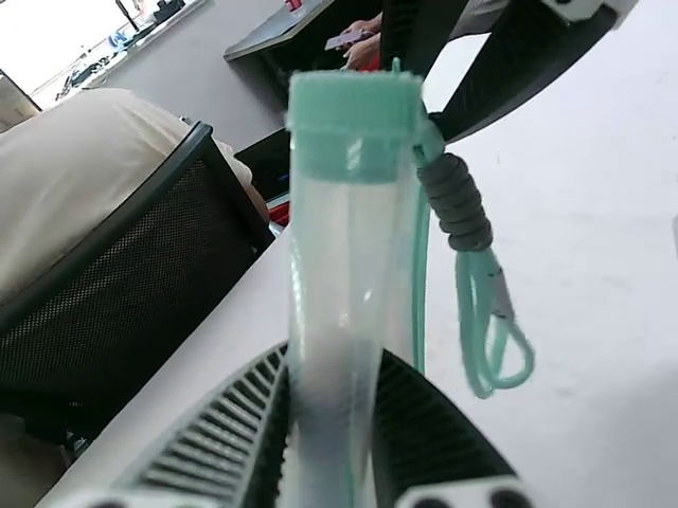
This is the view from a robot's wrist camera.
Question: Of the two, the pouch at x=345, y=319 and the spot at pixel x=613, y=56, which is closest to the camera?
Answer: The pouch at x=345, y=319.

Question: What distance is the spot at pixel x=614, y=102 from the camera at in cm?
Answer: 47.3 centimetres.

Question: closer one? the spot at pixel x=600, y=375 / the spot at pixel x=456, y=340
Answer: The spot at pixel x=600, y=375.

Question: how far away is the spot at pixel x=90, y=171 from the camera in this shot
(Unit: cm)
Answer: 60.5 centimetres.

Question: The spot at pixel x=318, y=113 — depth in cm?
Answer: 9.1 centimetres.

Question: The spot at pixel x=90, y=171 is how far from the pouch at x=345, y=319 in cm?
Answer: 60.2 centimetres.

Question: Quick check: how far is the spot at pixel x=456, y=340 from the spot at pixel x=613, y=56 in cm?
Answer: 38.6 centimetres.

